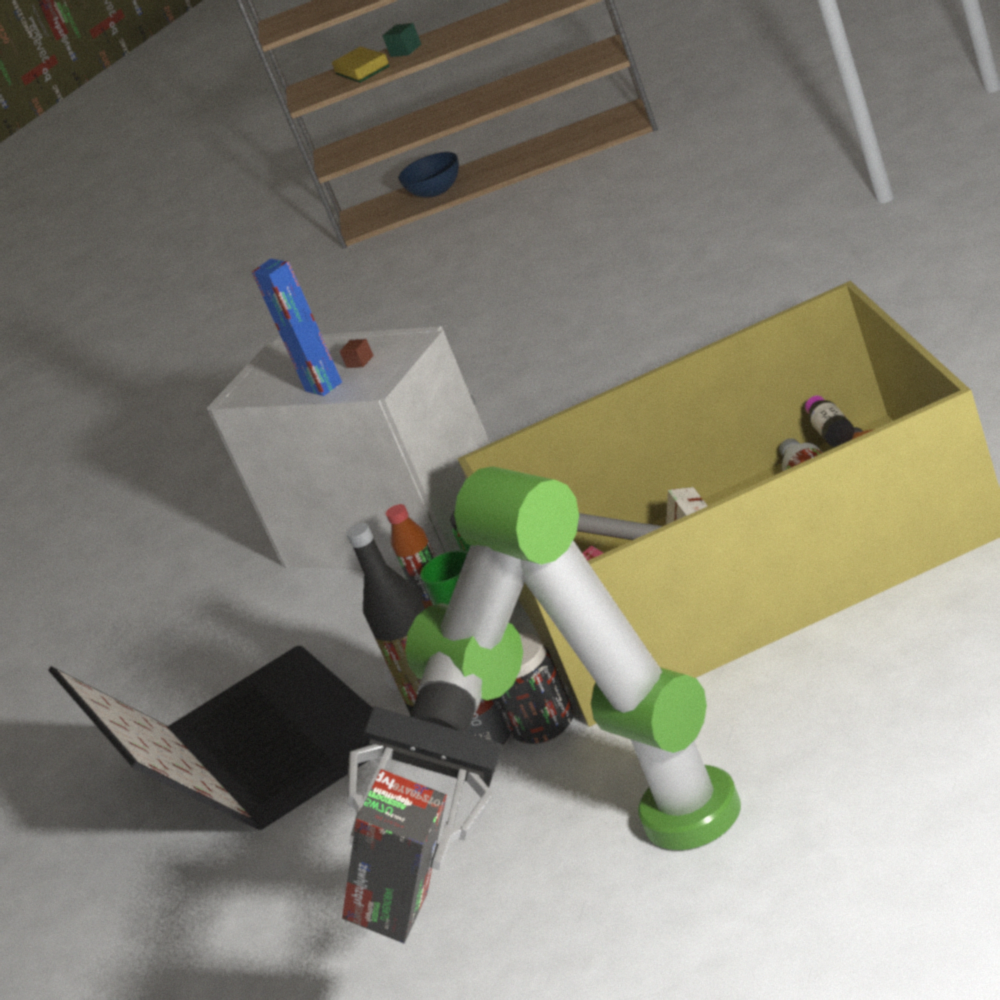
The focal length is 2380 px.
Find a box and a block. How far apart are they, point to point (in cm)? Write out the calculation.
Box: pixel (297, 326), depth ≈ 334.7 cm
Block: pixel (356, 353), depth ≈ 342.2 cm
Gap in the image plane ≈ 8.5 cm
Depth gap = 342.2 - 334.7 = 7.5 cm
Distance = sqrt(gap in the image plane^2 + depth gap^2) = sqrt(8.5^2 + 7.5^2) = 11.3 cm
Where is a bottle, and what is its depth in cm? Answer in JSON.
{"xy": [829, 421], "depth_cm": 324.2}
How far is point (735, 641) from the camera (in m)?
3.02
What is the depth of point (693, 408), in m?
3.31
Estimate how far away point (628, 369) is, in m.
3.79
